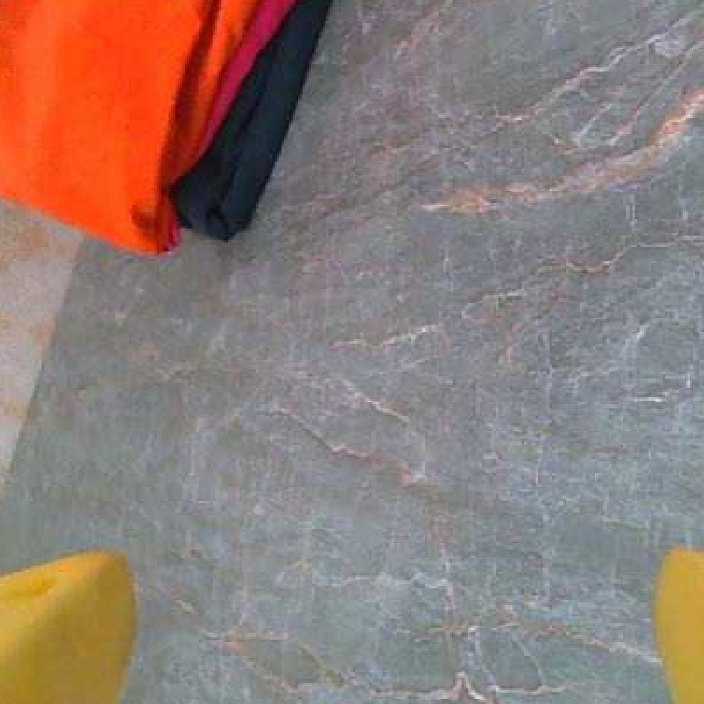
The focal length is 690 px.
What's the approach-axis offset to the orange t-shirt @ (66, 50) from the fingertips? Approximately 10.4 inches.
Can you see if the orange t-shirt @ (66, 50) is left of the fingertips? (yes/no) Yes.
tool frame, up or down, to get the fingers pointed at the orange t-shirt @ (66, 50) Up.
